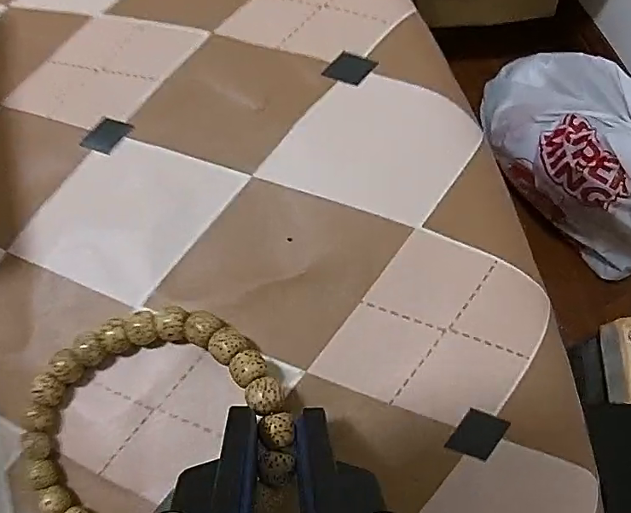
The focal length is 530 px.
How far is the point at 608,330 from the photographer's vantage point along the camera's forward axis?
53.5 centimetres

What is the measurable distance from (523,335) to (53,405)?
0.452 ft

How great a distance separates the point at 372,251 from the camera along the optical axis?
0.149 m

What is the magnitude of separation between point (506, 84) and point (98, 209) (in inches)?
22.62

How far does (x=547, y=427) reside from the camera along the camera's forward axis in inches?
5.27

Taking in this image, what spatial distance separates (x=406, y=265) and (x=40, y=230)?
11.4 cm

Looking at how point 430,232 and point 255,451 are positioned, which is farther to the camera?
point 430,232

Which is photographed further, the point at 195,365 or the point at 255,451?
the point at 195,365

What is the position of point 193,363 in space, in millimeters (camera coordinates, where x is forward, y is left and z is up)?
(140, 33, -29)

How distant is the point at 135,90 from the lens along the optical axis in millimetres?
167

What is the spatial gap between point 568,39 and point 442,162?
682mm

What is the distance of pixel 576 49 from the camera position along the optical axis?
2.182ft

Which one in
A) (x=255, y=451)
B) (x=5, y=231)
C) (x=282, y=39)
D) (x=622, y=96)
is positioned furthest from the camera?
(x=622, y=96)

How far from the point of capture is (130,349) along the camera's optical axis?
14.1cm

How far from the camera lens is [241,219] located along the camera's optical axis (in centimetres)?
15.3

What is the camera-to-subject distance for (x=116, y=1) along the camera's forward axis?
182 millimetres

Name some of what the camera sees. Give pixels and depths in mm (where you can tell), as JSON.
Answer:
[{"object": "plastic bag", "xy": [595, 179], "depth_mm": 460}, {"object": "checkered tablecloth", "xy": [244, 119], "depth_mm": 163}, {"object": "wooden bead bracelet", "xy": [124, 384]}]

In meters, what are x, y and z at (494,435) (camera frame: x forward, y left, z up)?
(0.133, -0.050, -0.048)
